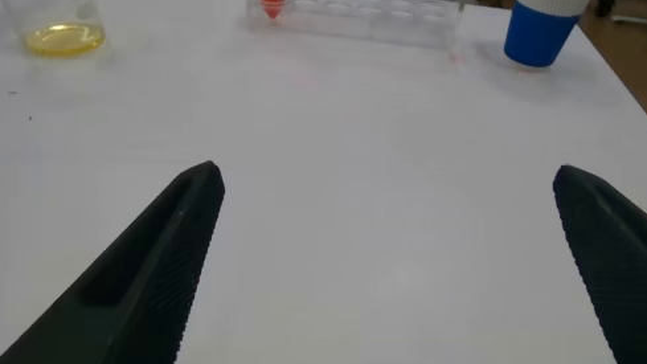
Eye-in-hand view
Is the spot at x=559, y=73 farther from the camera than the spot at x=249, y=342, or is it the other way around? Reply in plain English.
Ranking the spot at x=559, y=73 and the spot at x=249, y=342 by depth, the farther comes out as the spot at x=559, y=73.
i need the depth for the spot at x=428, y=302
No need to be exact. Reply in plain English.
The range from the camera to the spot at x=428, y=302 is 0.25 m.
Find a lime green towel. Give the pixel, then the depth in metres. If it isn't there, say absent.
absent
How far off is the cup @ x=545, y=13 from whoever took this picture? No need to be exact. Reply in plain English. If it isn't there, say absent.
The z-distance from the camera to the cup @ x=545, y=13 is 0.43 m.
